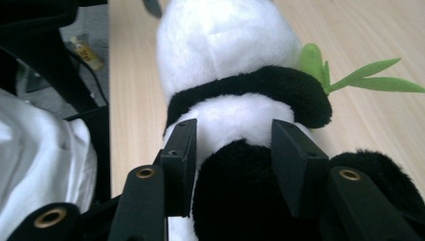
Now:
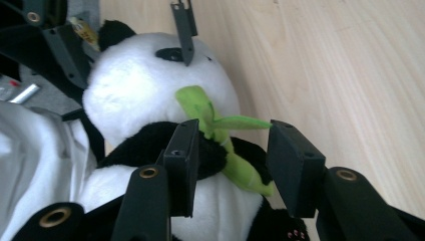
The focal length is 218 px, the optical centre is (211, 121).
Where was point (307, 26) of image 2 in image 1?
[301, 21]
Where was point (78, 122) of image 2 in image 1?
[79, 120]
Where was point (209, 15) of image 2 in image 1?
hidden
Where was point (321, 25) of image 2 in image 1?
[314, 20]
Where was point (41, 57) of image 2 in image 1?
[46, 56]
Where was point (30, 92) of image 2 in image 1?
hidden
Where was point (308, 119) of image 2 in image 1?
hidden
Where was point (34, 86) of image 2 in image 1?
hidden
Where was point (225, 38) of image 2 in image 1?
hidden
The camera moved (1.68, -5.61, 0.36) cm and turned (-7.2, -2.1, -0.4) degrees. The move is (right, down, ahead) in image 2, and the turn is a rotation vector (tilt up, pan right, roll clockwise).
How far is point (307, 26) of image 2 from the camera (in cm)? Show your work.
Same point in image 1: (301, 21)
Lens distortion: small
Corrected for the turn = (301, 21) rotated by (7.2, 2.1, 0.4) degrees = (318, -16)
Parallax in y = -16 − 26 = -42 px
Pixels from centre = -16 − 121 = -137 px
Depth = (focal length × move down − pixels from centre × move ahead) / parallax = (218 × (-5.61) − (-137) × 0.36) / (-42) = (-1222.98 − (-49.32)) / (-42) = -1173.66 / (-42) = 27.9 cm
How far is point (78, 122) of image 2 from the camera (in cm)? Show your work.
Same point in image 1: (79, 120)
Lens distortion: small
Corrected for the turn = (79, 120) rotated by (7.2, 2.1, 0.4) degrees = (89, 92)
Parallax in y = 92 − 122 = -30 px
Pixels from centre = 92 − 121 = -29 px
Depth = (focal length × move down − pixels from centre × move ahead) / parallax = (218 × (-5.61) − (-29) × 0.36) / (-30) = (-1222.98 − (-10.44)) / (-30) = -1212.54 / (-30) = 40.4 cm
